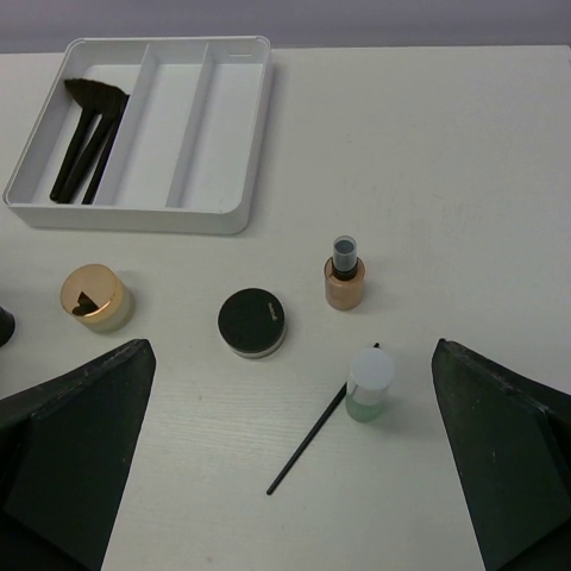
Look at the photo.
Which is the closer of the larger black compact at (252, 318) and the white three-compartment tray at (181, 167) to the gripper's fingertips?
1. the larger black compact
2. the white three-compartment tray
1.

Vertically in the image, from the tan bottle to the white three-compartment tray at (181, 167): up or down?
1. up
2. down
1.

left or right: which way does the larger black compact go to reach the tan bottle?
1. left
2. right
2.

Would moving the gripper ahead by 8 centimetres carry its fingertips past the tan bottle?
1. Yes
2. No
2.

